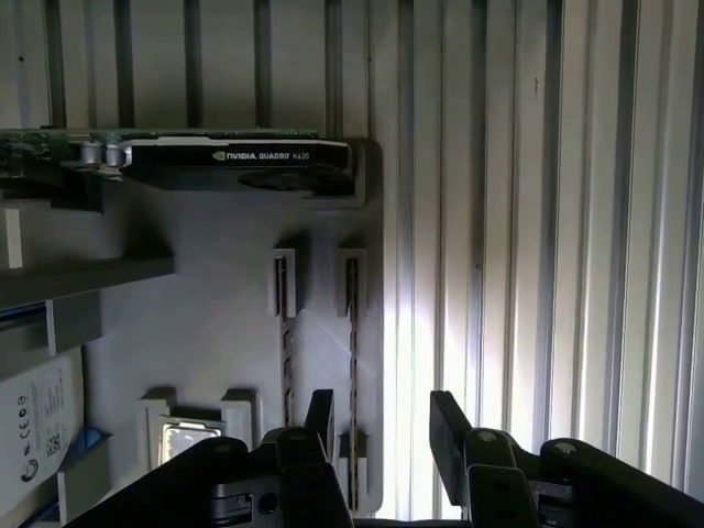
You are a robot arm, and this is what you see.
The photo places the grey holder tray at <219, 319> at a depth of 243 millimeters.
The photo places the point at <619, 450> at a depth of 253 millimeters.
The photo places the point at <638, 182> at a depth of 238 millimeters.
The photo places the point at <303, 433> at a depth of 110 millimeters.
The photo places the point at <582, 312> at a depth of 246 millimeters.
